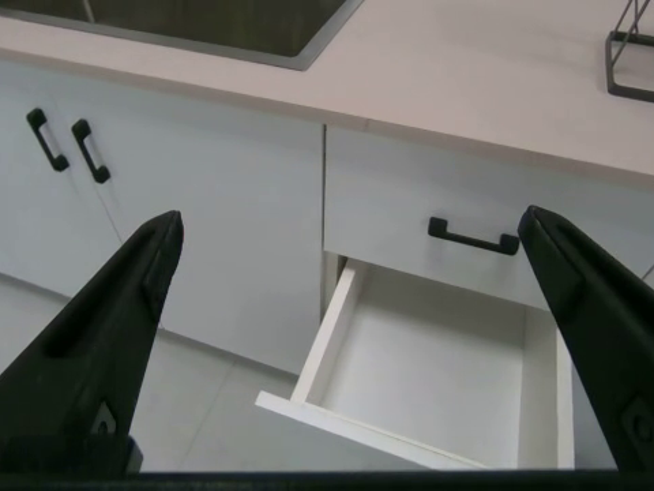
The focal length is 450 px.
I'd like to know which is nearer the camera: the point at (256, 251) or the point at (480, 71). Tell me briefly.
Closer: the point at (480, 71)

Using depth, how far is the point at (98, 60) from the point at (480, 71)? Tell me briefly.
Around 44.7 centimetres.

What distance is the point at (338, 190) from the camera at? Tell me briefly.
About 54.5 centimetres.

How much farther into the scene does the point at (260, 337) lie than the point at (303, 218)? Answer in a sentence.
Depth difference is 26.6 centimetres.

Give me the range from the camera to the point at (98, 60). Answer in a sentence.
I'd estimate 51.8 centimetres.

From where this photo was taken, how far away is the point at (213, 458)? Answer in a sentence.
The depth is 90.8 centimetres.

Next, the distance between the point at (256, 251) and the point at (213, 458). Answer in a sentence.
That's roughly 50.5 centimetres.

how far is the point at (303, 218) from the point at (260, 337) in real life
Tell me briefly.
About 35.6 centimetres apart.

